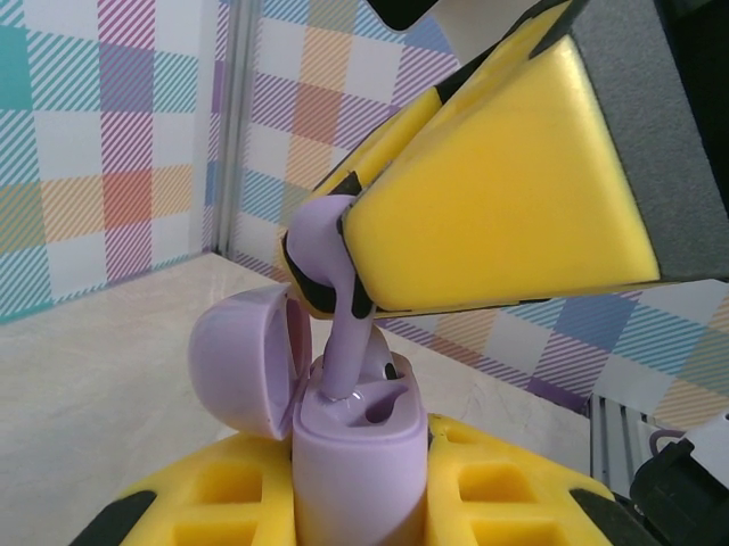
Operator: When you look at this picture and think about how far things are from the camera, which would you say is nearer, the purple earbud seen at [321, 256] or point [38, 354]?
Robot: The purple earbud seen at [321, 256].
Operator: When you look at this picture and think about how far things are from the camera, which would you say is nearer, point [460, 365] or the socket seen at [382, 400]?
Robot: The socket seen at [382, 400].
Operator: When you look at this picture and think about how far things are from the camera, which would you say is nearer, point [134, 334] or the purple case seen at [359, 466]?
Robot: The purple case seen at [359, 466].
Operator: When you look at this picture and think about how far things are from the camera, which would you say is nearer, point [154, 328] or point [29, 358]?
Robot: Point [29, 358].
Operator: When you look at this picture and think about how far things are from the camera, which would you say is nearer, point [172, 94] or point [530, 457]?
Robot: Point [530, 457].
